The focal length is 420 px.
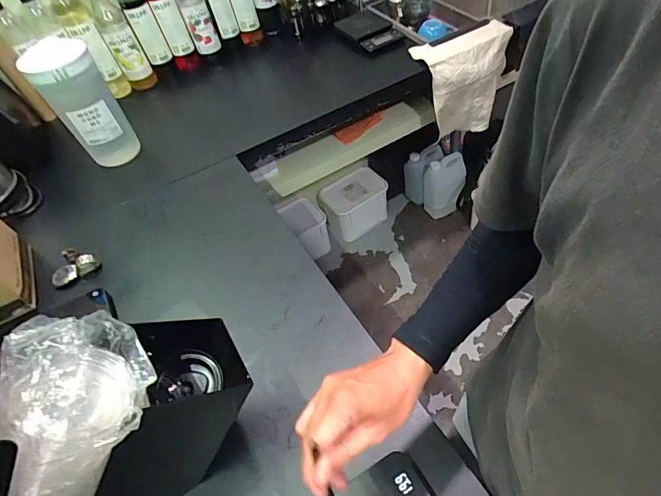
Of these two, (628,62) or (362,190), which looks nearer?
(628,62)

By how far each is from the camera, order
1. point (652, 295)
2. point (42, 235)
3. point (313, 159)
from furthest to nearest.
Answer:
point (313, 159)
point (42, 235)
point (652, 295)

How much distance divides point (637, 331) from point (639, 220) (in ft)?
0.18

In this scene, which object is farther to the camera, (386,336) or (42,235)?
(386,336)

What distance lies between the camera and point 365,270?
178.5 cm

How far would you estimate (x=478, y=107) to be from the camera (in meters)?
1.23

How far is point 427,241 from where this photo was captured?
188.2 cm

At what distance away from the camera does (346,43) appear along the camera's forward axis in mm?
1154

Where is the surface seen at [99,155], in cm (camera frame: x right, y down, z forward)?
(-49.3, -19.9, 94.7)

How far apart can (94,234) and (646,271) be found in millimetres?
860

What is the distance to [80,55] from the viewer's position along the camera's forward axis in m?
0.78

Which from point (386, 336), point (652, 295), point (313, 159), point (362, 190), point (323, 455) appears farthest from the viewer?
point (362, 190)

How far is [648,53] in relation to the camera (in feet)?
0.58

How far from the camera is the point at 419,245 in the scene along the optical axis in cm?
186.9

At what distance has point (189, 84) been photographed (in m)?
1.17

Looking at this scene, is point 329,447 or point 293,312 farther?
point 293,312

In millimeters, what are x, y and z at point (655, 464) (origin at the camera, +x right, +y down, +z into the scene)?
(176, 118, 210)

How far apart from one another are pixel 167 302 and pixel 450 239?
1419mm

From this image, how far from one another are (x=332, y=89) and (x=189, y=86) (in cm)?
38.7

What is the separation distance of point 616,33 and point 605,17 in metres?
0.01

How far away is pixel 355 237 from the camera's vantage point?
1941mm

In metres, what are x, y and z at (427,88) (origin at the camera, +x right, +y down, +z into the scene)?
(0.289, -0.473, 1.210)

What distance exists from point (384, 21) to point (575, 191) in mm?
1183
